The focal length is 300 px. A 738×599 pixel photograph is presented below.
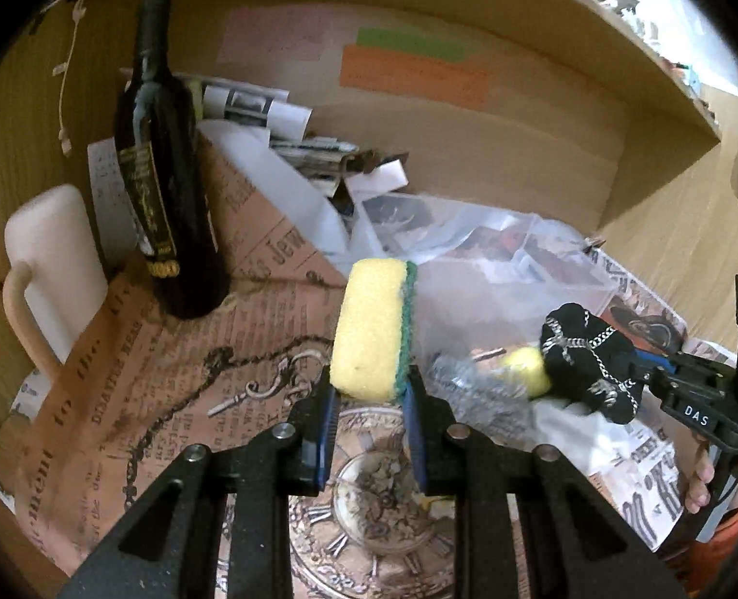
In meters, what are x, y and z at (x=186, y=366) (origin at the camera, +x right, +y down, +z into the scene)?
(-0.137, 0.050, 0.189)

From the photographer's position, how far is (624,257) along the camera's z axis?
1.274 feet

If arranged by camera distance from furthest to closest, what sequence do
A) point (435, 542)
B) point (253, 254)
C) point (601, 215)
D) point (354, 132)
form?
point (601, 215) → point (354, 132) → point (253, 254) → point (435, 542)

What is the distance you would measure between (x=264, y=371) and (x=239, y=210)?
14.2cm

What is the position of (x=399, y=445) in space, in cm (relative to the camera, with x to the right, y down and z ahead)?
(1.8, 8.9, 16.4)

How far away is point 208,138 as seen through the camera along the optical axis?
19.8 cm

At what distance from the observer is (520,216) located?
341 mm

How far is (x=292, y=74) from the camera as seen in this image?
11.69 inches

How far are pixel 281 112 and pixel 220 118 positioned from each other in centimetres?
6.3

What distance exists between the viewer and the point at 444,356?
185 mm

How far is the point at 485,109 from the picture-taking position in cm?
33.9

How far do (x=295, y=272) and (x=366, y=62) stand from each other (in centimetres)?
29.5

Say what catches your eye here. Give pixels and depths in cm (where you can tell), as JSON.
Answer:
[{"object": "bin", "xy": [493, 278], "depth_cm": 33.7}, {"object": "dark wine bottle", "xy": [165, 191], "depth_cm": 17.2}, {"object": "white mug", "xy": [49, 259]}, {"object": "bagged steel scourer", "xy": [479, 394], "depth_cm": 15.8}]

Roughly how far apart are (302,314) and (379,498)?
166 millimetres

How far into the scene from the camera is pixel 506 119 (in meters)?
0.347

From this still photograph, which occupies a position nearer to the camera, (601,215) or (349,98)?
(349,98)

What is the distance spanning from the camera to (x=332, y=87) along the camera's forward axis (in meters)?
0.316

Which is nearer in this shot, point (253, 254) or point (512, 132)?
point (253, 254)
